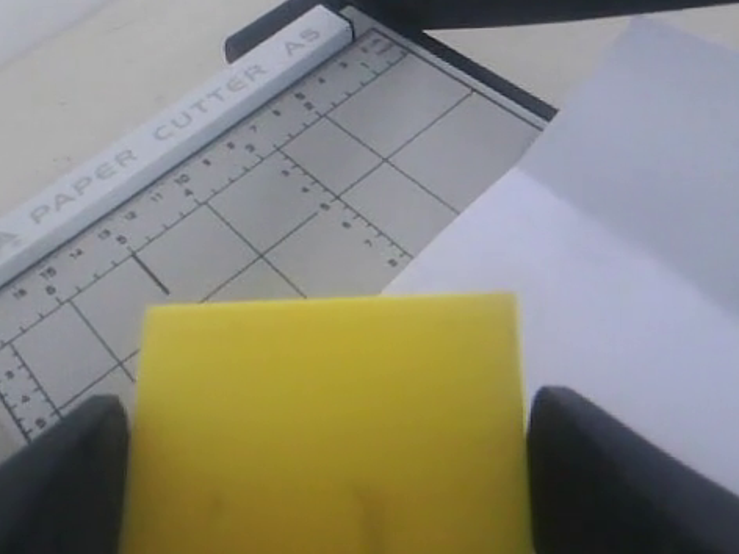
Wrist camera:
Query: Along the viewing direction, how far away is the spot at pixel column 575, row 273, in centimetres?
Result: Somewhere near 20.7 cm.
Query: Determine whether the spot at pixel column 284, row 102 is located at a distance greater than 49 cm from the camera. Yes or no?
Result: no
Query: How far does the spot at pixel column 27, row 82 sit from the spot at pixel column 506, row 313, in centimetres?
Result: They're about 29.8 cm apart.
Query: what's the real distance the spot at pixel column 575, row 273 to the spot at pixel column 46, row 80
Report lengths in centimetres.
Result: Somewhere around 25.7 cm.
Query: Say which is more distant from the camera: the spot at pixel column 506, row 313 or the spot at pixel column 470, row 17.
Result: The spot at pixel column 470, row 17 is deeper.
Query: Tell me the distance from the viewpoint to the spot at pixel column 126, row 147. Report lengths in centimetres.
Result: It's about 24.2 cm away.
